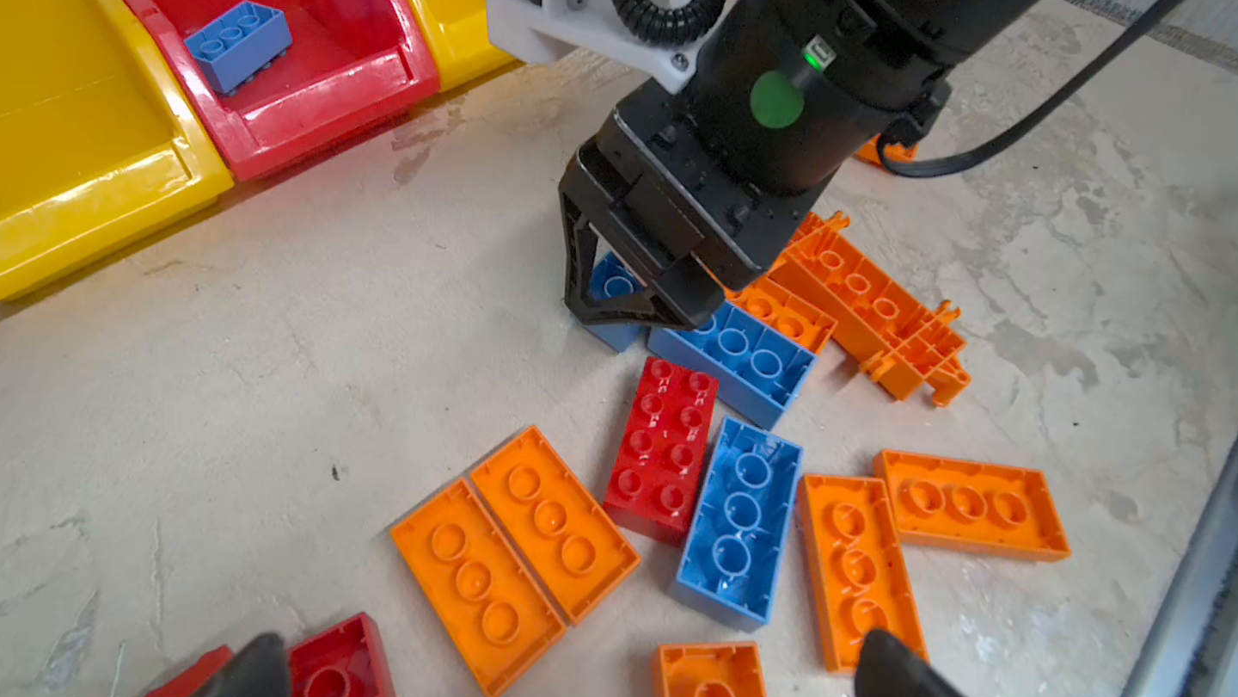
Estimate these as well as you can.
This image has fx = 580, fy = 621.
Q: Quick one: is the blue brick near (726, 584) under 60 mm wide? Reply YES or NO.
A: YES
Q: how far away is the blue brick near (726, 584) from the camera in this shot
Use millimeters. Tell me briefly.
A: Approximately 202 mm.
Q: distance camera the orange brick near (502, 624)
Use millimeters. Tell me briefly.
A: Maybe 197 mm.
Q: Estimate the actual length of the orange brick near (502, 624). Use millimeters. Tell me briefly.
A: around 65 mm
